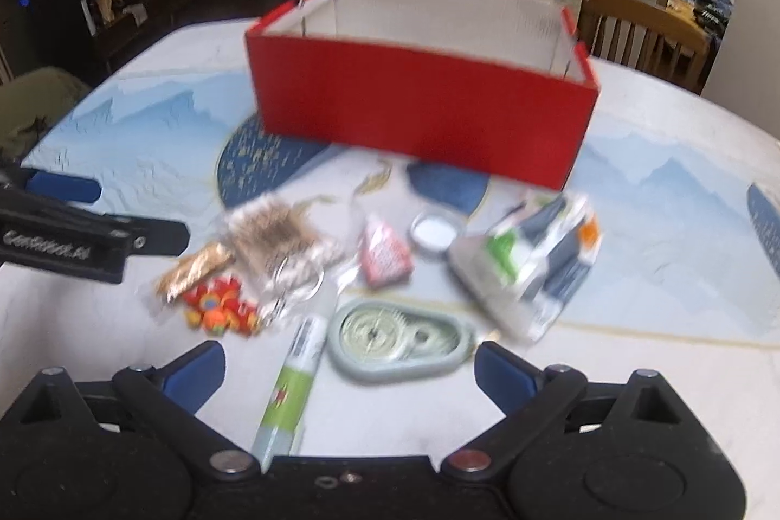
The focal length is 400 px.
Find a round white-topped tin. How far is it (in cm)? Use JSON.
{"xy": [433, 230], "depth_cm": 29.1}
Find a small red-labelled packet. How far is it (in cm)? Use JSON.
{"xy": [385, 255], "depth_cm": 25.2}
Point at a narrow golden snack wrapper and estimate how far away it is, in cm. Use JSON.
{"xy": [192, 273], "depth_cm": 25.8}
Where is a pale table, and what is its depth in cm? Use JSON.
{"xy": [686, 260], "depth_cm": 26.5}
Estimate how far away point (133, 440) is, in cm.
5.5
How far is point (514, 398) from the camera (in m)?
0.101
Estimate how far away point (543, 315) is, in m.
0.235
